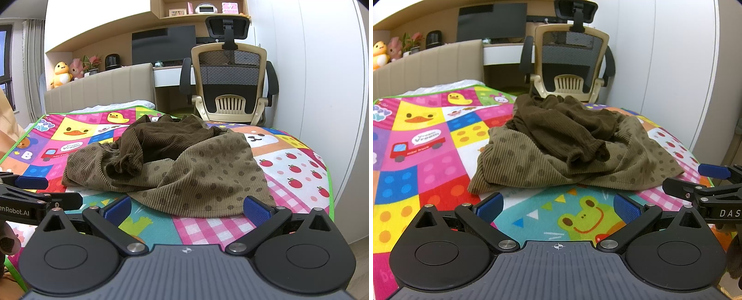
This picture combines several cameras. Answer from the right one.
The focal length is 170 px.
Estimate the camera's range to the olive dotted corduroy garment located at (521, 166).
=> 23.0 centimeters.
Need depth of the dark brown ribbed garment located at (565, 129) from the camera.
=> 26.9 centimeters.
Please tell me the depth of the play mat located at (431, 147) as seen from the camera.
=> 31.5 centimeters.
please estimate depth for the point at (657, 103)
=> 70.0 centimeters.
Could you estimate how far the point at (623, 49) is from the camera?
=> 86.6 centimeters.
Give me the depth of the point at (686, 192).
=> 13.1 centimeters.
